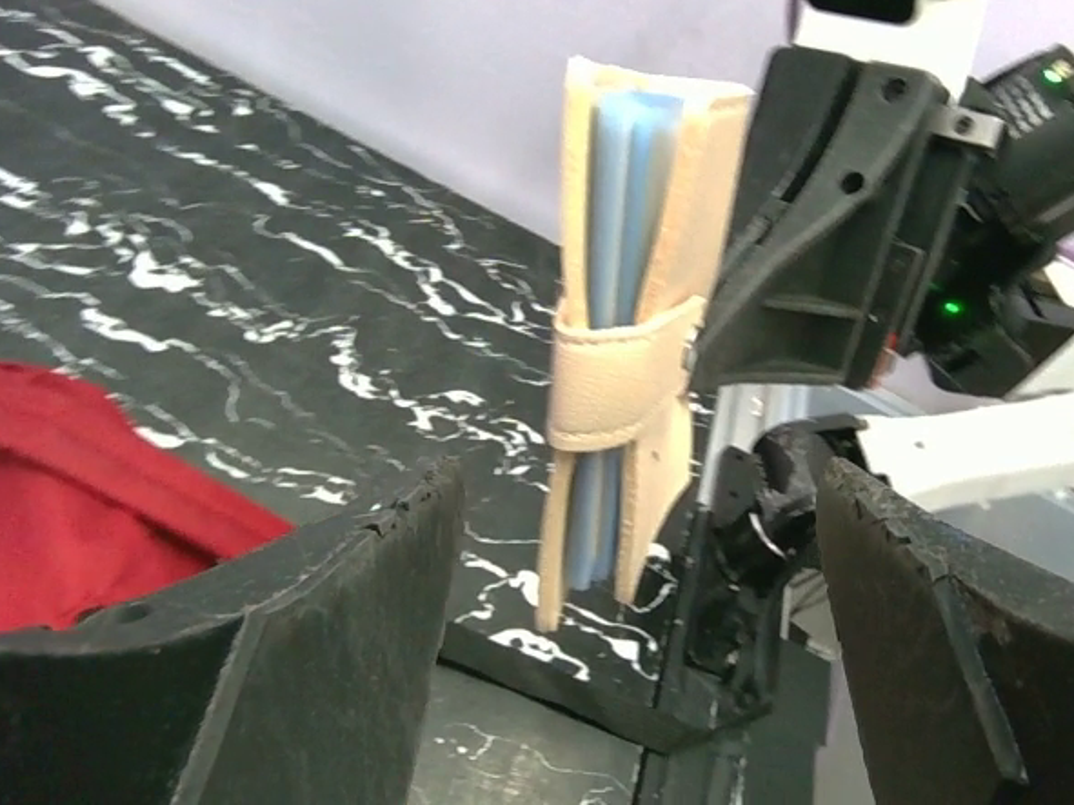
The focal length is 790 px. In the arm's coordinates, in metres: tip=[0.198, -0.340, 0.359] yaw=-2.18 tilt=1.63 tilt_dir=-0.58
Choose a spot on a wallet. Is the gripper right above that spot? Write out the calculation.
Wallet: pixel (631, 298)
Going straight down, the gripper lands at: (629, 478)
Offset right in the picture: about -0.016 m
Offset up in the picture: about 0.014 m
Picture right, in the arm's axes = (cos(yaw), sin(yaw)) = (cos(-2.18), sin(-2.18)) = (-0.572, -0.820)
Picture up, in the arm's axes = (-sin(yaw), cos(yaw)) = (0.820, -0.572)
Move = offset right * picture right + offset up * picture up = -0.016 * (-0.572, -0.820) + 0.014 * (0.820, -0.572) = (0.021, 0.005) m
New position = tip + move = (0.198, -0.340) + (0.021, 0.005) = (0.219, -0.335) m
Distance to move = sqrt(0.021^2 + 0.005^2) = 0.022 m
Lined up (within 0.02 m)? 0.022 >= 0.02, so no
